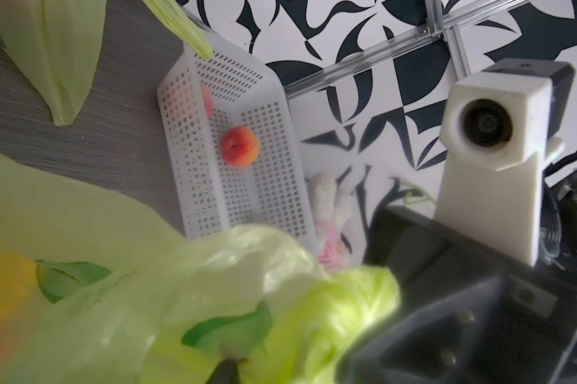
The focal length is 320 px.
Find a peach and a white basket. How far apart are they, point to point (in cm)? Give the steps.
Peach: at (239, 145), depth ≈ 55.5 cm
White basket: at (236, 196), depth ≈ 59.3 cm
Difference across the image ≈ 8.2 cm
Depth difference = 59.3 − 55.5 = 3.8 cm
Straight-line distance = √(difference across the image² + depth difference²) = √(8.2² + 3.8²) = 9.0 cm
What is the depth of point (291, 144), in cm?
62.4
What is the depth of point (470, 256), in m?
0.139
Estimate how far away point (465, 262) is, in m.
0.136
